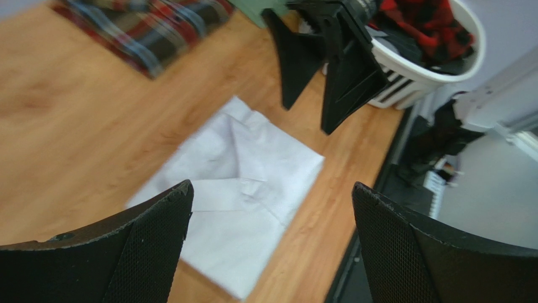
the cloth at (251, 168) along-axis offset from the gripper tips (meters): 0.184
left or right from the gripper to the cloth at (251, 168): left
